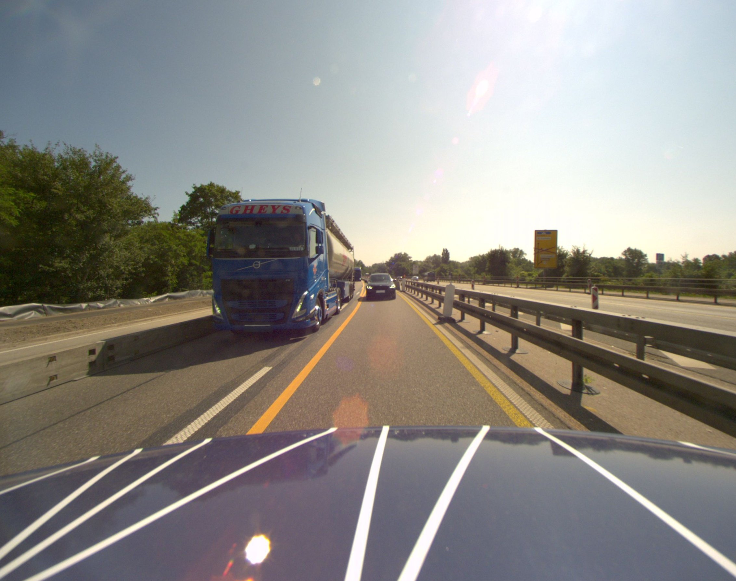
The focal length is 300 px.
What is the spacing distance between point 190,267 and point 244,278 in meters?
21.7

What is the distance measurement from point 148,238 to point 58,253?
6.01 metres

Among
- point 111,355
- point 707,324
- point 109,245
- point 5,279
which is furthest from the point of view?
point 109,245

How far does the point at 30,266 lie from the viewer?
15.4 meters

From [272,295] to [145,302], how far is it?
57.1 ft

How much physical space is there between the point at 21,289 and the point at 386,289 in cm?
1803

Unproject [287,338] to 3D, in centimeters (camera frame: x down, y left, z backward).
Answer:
(130, 215, -832)

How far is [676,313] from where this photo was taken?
39.8 ft

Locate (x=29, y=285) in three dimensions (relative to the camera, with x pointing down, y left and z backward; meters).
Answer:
(-0.28, 15.49, -14.73)

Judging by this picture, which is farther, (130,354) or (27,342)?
(27,342)

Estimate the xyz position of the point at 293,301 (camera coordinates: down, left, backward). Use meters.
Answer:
(0.25, 1.74, -7.27)

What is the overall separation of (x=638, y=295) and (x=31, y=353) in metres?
30.0

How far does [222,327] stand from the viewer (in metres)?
7.39

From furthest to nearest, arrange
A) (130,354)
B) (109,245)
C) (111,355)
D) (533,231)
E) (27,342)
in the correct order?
(533,231)
(109,245)
(27,342)
(130,354)
(111,355)

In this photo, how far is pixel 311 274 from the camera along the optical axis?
765cm

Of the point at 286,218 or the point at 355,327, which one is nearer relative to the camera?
the point at 286,218

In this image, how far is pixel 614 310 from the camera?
45.5 feet

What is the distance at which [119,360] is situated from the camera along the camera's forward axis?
5883 millimetres

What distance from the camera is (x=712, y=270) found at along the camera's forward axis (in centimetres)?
2038

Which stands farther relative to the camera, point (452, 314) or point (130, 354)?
point (452, 314)

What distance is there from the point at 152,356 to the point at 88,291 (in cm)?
1583

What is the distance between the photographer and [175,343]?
739cm

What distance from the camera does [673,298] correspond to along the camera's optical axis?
17.3 meters
